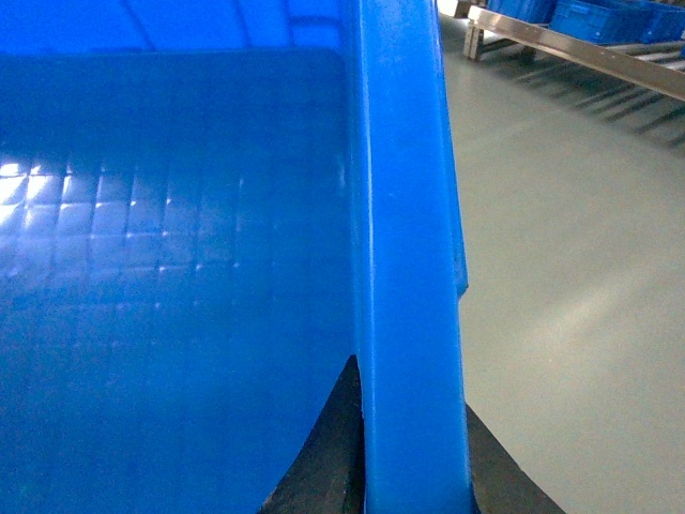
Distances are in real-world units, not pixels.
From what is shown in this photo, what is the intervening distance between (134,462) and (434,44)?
0.227m

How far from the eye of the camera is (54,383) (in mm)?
223

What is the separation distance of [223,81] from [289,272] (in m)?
0.136

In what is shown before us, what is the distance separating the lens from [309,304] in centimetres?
23.1

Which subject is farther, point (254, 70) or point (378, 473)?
point (254, 70)

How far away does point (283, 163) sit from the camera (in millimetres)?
258

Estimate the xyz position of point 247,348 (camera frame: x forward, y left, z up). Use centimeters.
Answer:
(22.4, 5.4, -4.4)

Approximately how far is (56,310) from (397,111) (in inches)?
9.40

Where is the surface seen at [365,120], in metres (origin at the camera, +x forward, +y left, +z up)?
(0.077, -0.003, 0.026)

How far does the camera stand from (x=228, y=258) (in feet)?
0.787

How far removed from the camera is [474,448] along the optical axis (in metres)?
0.065

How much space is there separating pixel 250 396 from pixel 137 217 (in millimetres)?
126

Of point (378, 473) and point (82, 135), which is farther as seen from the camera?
point (82, 135)

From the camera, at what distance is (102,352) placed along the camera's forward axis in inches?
8.93

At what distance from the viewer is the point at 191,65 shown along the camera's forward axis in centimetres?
27.5

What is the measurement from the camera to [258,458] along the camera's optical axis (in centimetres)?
20.9
